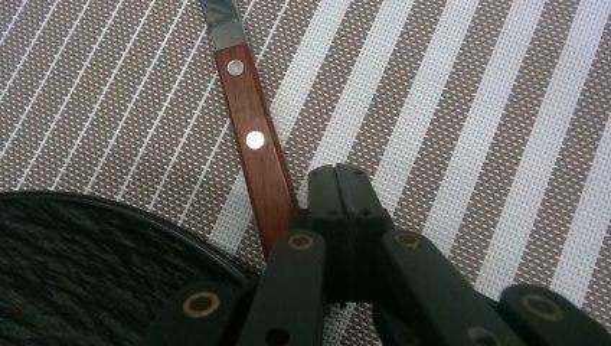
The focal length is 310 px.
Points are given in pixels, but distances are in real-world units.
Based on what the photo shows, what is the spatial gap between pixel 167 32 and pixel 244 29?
31 mm

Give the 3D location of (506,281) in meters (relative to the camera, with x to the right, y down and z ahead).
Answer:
(0.067, 0.037, 0.104)

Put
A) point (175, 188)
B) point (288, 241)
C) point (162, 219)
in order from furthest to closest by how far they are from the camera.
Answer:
1. point (175, 188)
2. point (162, 219)
3. point (288, 241)

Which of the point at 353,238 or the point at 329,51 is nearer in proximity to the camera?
the point at 353,238

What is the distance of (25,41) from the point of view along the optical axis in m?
0.13

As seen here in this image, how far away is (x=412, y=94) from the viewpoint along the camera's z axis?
11.5 cm

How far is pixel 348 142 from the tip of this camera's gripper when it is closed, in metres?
0.02

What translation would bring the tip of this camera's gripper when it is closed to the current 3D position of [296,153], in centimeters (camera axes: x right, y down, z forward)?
(-1.2, -1.3, 0.1)

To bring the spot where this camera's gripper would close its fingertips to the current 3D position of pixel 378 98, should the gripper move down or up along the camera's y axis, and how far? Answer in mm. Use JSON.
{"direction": "up", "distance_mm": 34}

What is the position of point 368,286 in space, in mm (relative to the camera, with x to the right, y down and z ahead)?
(16, 28, 78)

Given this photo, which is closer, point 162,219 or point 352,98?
point 162,219

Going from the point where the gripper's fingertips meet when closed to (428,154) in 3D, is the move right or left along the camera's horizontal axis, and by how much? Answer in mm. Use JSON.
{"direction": "right", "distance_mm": 35}

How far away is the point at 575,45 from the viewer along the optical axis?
115 mm

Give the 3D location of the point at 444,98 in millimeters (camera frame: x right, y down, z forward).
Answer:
(51, -27, 114)

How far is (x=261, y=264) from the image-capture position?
0.354 ft

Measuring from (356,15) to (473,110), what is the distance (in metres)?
0.06

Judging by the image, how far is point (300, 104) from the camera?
0.12 m

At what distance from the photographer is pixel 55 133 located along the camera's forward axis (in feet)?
0.39

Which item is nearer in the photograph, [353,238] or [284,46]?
[353,238]

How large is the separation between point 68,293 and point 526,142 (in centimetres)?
16.1

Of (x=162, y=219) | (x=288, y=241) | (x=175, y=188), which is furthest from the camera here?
(x=175, y=188)

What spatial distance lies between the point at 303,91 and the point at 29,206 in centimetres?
9.4

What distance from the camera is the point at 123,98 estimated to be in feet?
0.39

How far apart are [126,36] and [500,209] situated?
15.5 centimetres

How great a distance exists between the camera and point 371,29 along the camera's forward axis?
0.391ft

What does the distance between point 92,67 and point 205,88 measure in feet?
0.15

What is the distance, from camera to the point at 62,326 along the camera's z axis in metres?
0.10
